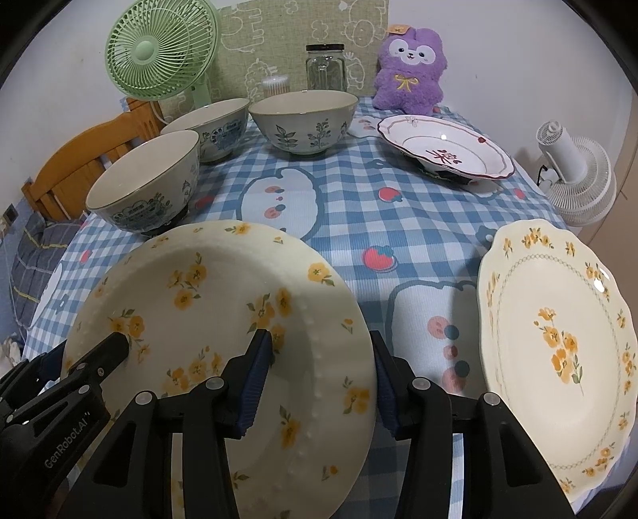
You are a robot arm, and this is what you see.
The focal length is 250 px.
Of the two, pixel [418, 181] and pixel [168, 258], which is closest to the camera?
=> Of pixel [418, 181] and pixel [168, 258], the one in front from the camera's view is pixel [168, 258].
Of the two, pixel [436, 305] and pixel [341, 250], which is closest to the camera?
=> Of pixel [436, 305] and pixel [341, 250], the one in front from the camera's view is pixel [436, 305].
Of the two, pixel [196, 109] and pixel [215, 311], which is closest to the camera?
=> Of pixel [196, 109] and pixel [215, 311], the one in front from the camera's view is pixel [215, 311].
I want to know how far pixel [196, 109] is from pixel [436, 305].
=> Measured in 3D, the distance from pixel [196, 109] to pixel [436, 305] is 0.513 m.
Distance between pixel [418, 181] and pixel [215, 311] please
=> Going straight from pixel [418, 181] to pixel [215, 311] covers 0.222 m.
